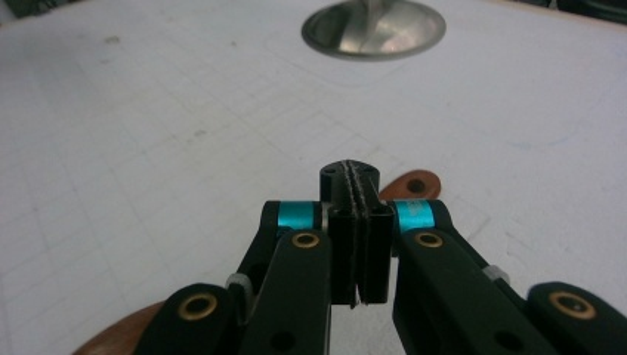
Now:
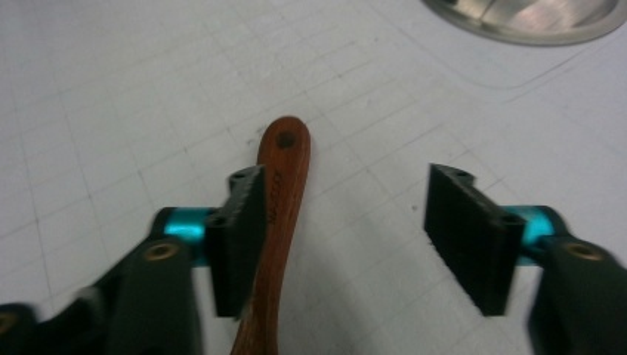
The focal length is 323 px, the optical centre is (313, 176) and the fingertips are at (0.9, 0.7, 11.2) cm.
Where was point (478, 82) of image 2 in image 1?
[347, 85]
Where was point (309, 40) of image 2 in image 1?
[231, 79]
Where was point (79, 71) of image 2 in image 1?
[65, 120]
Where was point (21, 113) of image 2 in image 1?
[21, 151]
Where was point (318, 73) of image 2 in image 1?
[238, 96]
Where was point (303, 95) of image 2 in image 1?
[227, 110]
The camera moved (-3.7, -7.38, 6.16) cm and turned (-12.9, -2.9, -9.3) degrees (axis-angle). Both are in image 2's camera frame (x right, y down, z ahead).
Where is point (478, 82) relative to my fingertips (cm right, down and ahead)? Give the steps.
Same point in image 1: (347, 85)
Lens distortion: small
Without the rotation = (347, 85) rotated by (12.9, 2.9, 9.3) degrees = (390, 8)
Disparity in x = 390 - 478 = -88 px
Pixels from centre = 390 - 313 = 77 px
Depth = (focal length * move right - pixels from centre * move ahead) / disparity = (323 * (-3.7) - 77 * 6.16) / (-88) = (-1195.1 - 474.32) / (-88) = -1669.42 / (-88) = 19.0 cm
Right of the camera = (x - centre x) * depth / focal length = (478 - 313) * 19.0 / 323 = 9.7 cm
Down from the camera = (y - centre y) * depth / focal length = (82 - 176) * 19.0 / 323 = -5.5 cm
From the fingertips = (right, down, depth) - fingertips = (9.7, -5.5, 19.0) - (0.9, 0.7, 11.2) = (8.8, -6.2, 7.8) cm
Would closing now pinch that exact spot? no
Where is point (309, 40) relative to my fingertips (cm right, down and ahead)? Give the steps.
Same point in image 1: (231, 79)
Lens distortion: small
Without the rotation = (231, 79) rotated by (12.9, 2.9, 9.3) degrees = (265, -18)
Disparity in y = -18 - 40 = -58 px
Pixels from centre = -18 - 176 = -194 px
Depth = (focal length * move down - pixels from centre * move ahead) / disparity = (323 * (-7.38) - (-194) * 6.16) / (-58) = (-2383.74 - (-1195.04)) / (-58) = -1188.7 / (-58) = 20.5 cm
Right of the camera = (x - centre x) * depth / focal length = (309 - 313) * 20.5 / 323 = -0.3 cm
Down from the camera = (y - centre y) * depth / focal length = (40 - 176) * 20.5 / 323 = -8.6 cm
From the fingertips = (right, down, depth) - fingertips = (-0.3, -8.6, 20.5) - (0.9, 0.7, 11.2) = (-1.2, -9.3, 9.3) cm
Would closing now pinch that exact spot? no
